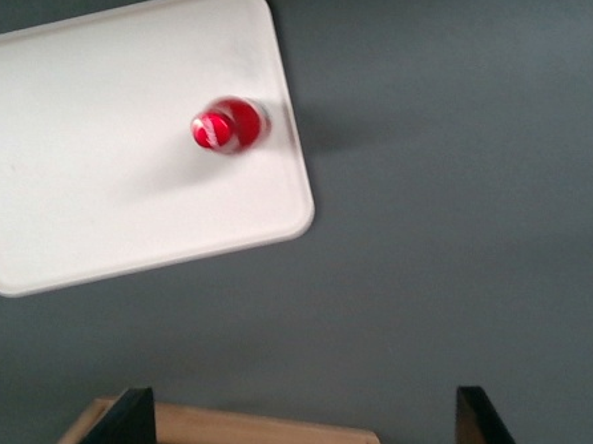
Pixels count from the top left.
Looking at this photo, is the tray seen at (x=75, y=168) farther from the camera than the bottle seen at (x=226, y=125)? Yes
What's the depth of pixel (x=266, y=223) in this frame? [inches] 22.3 in
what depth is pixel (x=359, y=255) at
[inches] 22.6 in
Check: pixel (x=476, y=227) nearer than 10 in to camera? No
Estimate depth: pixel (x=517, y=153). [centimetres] 54.3 cm
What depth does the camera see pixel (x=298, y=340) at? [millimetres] 598 mm
